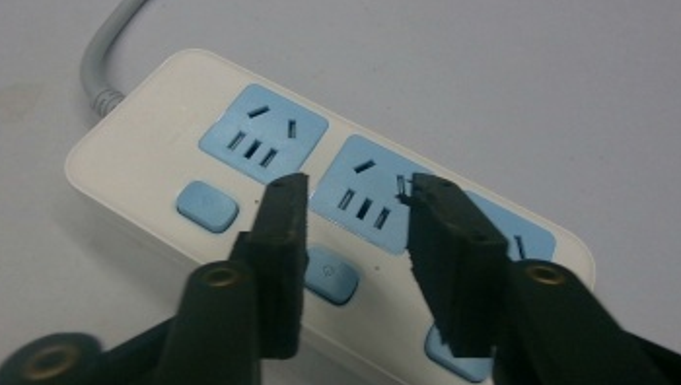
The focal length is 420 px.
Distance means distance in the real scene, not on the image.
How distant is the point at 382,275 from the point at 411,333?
0.059 feet

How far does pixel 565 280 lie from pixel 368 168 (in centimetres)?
8.1

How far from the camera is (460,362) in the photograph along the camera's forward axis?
11.6 cm

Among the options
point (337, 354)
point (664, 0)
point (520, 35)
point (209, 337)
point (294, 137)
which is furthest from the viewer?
point (664, 0)

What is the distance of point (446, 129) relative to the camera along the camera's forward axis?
7.69 inches

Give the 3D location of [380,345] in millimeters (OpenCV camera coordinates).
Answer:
(11, 42, 117)

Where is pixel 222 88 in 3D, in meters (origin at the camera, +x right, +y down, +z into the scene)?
(-0.043, -0.038, 0.153)

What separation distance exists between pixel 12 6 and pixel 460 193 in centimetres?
23.2

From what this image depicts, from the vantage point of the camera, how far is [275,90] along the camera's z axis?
157 millimetres

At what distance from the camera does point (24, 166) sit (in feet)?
0.52

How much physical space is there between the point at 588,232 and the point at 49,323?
0.670ft

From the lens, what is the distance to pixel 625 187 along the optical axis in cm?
19.3

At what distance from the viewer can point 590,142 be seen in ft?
0.67

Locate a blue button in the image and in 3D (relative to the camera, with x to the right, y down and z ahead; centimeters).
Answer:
[329,277], at (-0.3, 2.4, 12.3)

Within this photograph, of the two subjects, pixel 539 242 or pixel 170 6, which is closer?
pixel 539 242

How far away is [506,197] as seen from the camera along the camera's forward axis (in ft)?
0.60

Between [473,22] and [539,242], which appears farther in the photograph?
[473,22]

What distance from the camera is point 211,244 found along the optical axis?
0.408ft
